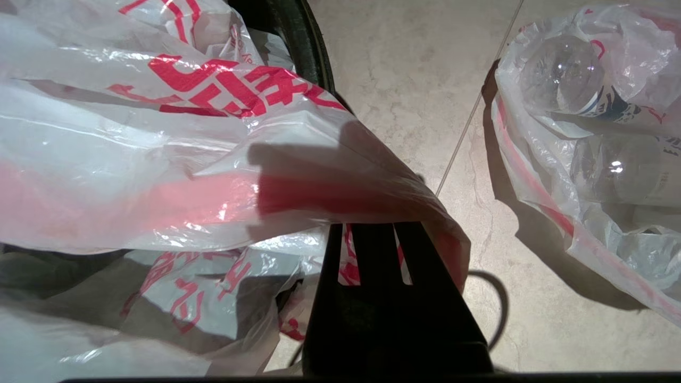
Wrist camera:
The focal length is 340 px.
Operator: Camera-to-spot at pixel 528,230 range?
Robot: around 36.3 cm
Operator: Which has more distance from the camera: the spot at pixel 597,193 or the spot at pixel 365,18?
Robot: the spot at pixel 365,18
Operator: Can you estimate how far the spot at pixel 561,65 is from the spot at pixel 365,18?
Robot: around 22.9 cm
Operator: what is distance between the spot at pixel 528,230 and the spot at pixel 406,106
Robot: around 18.9 cm
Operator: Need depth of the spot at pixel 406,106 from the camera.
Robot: around 40.0 cm
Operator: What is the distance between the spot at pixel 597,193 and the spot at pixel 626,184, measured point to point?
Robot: around 2.5 cm
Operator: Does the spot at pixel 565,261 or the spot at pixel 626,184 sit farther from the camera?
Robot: the spot at pixel 565,261
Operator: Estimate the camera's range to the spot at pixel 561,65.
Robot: around 29.5 cm
